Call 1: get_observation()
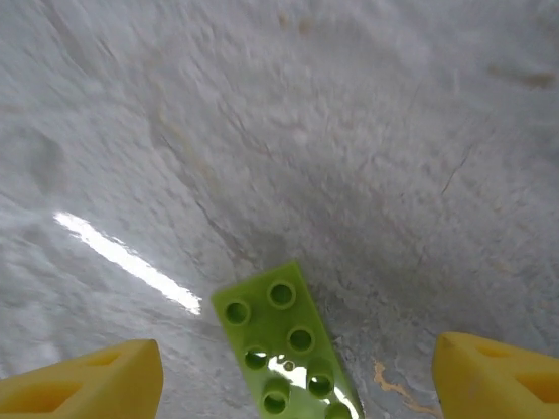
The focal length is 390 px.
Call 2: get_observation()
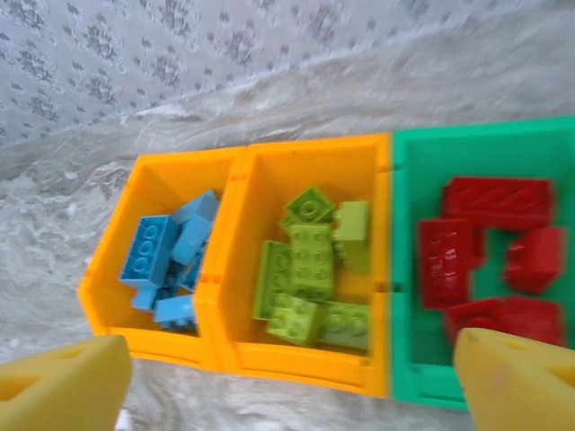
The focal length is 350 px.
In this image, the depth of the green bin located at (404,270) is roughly 209 millimetres.
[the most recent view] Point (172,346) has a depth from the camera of 273 millimetres.
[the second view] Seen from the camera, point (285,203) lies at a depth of 347 millimetres.
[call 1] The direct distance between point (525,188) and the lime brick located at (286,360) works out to 100 millimetres.
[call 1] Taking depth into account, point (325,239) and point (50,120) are 110 millimetres apart.
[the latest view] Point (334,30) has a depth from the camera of 448 millimetres.
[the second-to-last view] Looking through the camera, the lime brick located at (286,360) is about 130 millimetres away.
